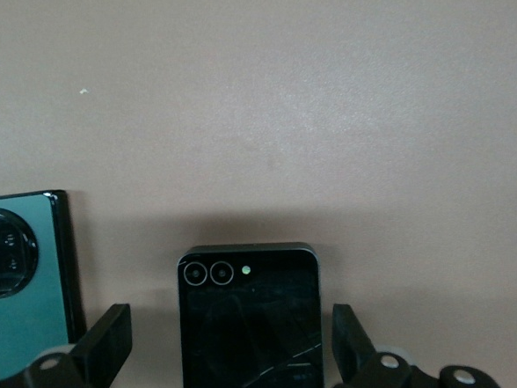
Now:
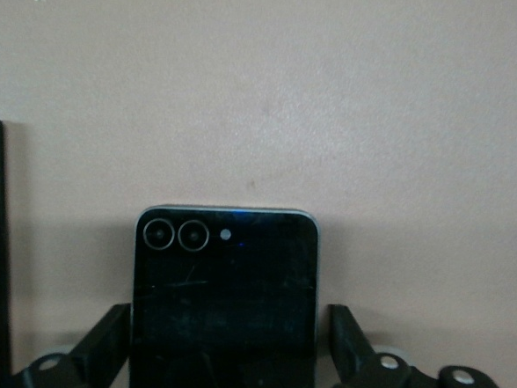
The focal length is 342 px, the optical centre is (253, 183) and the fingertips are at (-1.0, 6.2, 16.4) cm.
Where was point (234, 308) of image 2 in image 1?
[257, 324]
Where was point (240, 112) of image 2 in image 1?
[249, 168]
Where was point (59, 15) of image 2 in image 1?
[100, 103]
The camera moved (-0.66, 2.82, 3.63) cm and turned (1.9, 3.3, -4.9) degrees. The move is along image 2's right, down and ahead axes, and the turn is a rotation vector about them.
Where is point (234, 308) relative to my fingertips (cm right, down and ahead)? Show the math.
In image 1: (257, 324)
Lens distortion: small
With the camera's turn undone = (257, 324) rotated by (-1.9, -3.3, 4.9) degrees = (224, 337)
Disparity in y = 337 - 308 = 29 px
Pixels from centre = 337 - 183 = 154 px
Depth = (focal length * move down - pixels from centre * move ahead) / disparity = (342 * 2.82 - 154 * 3.63) / 29 = (964.44 - 559.02) / 29 = 405.42 / 29 = 14.0 cm
Right of the camera = (x - centre x) * depth / focal length = (234 - 253) * 14.0 / 342 = -0.8 cm
Down from the camera = (y - centre y) * depth / focal length = (308 - 183) * 14.0 / 342 = 5.1 cm
From the fingertips = (right, down, depth) - fingertips = (-0.8, 5.1, 14.0) - (-1.0, 6.2, 16.4) = (0.2, -1.1, -2.4) cm
Would closing now pinch that exact spot? maybe
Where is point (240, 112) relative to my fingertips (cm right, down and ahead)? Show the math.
In image 1: (249, 168)
Lens distortion: small
With the camera's turn undone = (249, 168) rotated by (-1.9, -3.3, 4.9) degrees = (230, 178)
Disparity in y = 178 - 112 = 66 px
Pixels from centre = 178 - 183 = -5 px
Depth = (focal length * move down - pixels from centre * move ahead) / disparity = (342 * 2.82 - (-5) * 3.63) / 66 = (964.44 - (-18.15)) / 66 = 982.59 / 66 = 14.9 cm
Right of the camera = (x - centre x) * depth / focal length = (240 - 253) * 14.9 / 342 = -0.6 cm
Down from the camera = (y - centre y) * depth / focal length = (112 - 183) * 14.9 / 342 = -3.1 cm
From the fingertips = (right, down, depth) - fingertips = (-0.6, -3.1, 14.9) - (-1.0, 6.2, 16.4) = (0.4, -9.3, -1.5) cm
Would closing now pinch that exact spot? no
